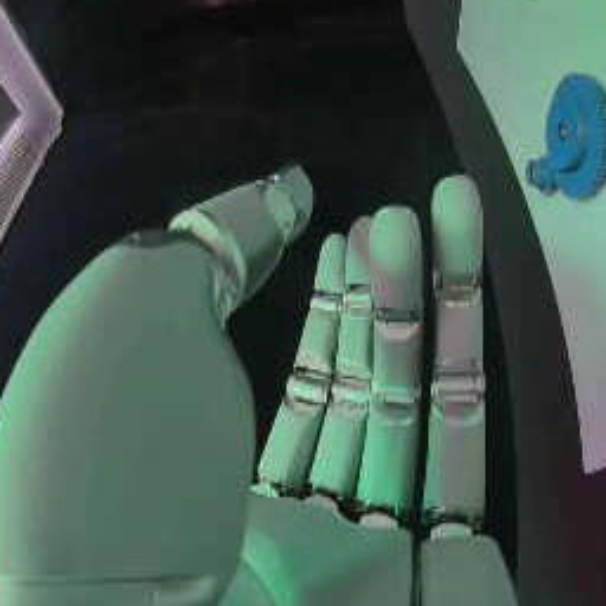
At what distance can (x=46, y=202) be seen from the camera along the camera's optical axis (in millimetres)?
1038

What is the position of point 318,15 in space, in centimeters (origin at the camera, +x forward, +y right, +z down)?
(112.0, 10.2, -94.2)

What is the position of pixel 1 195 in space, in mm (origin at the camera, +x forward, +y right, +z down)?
(969, -1335, -409)

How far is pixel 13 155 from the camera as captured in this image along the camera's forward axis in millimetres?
1010

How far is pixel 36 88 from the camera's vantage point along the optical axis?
1.08 m

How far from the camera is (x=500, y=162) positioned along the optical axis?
28.8 centimetres

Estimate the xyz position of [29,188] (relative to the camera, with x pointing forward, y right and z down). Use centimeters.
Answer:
(110.6, -128.3, -46.0)

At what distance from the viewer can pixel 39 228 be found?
981 millimetres

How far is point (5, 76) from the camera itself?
905mm

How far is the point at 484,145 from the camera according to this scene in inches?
12.79

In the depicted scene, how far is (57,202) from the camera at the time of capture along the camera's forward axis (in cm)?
102.1

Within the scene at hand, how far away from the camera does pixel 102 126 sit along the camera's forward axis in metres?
1.17
